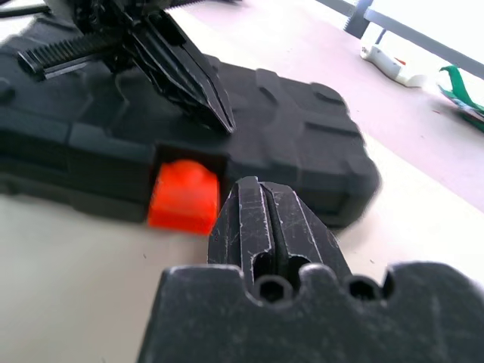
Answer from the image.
What is the distance between the camera and the latch at (x=182, y=197)? Use millimetres.
136mm.
how wide the latch at (x=182, y=197) is? Use millimetres.
31mm.
